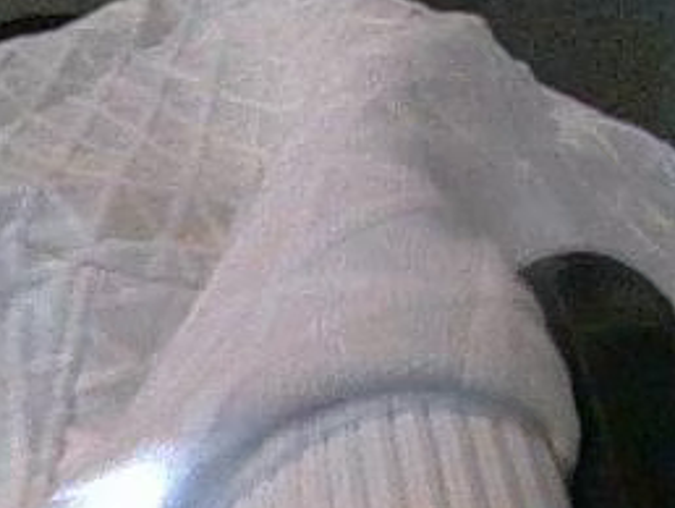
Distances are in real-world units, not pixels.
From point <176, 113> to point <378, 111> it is 46 millimeters.
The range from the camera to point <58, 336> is 108 millimeters.
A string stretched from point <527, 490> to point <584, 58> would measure 316 millimeters.
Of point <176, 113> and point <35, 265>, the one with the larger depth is point <176, 113>.
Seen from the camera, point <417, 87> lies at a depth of 114 millimeters.
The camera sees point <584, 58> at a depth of 362 millimeters.
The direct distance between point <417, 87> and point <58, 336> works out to 46 millimeters.
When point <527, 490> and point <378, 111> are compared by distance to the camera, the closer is point <527, 490>.
